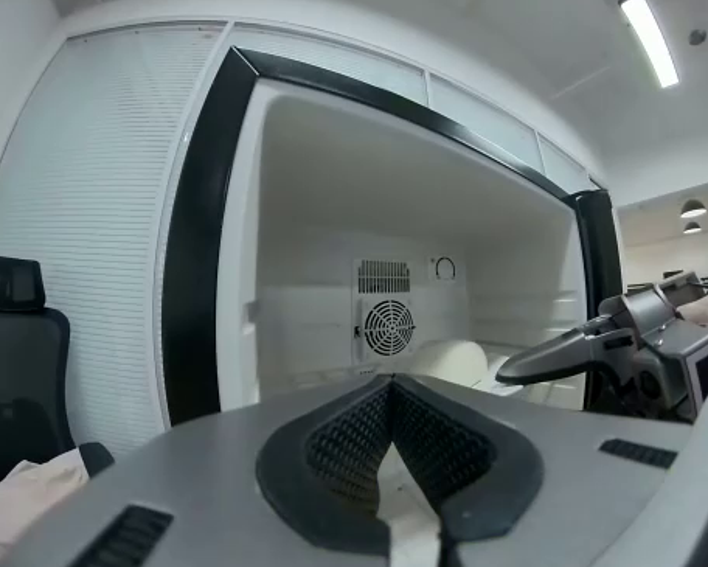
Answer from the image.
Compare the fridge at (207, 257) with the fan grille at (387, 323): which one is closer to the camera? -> fridge
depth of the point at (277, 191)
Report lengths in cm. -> 18.0
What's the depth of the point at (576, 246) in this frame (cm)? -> 22.0
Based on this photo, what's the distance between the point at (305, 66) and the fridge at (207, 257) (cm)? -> 11.1
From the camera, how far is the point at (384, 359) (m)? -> 0.323
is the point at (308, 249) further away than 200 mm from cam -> yes
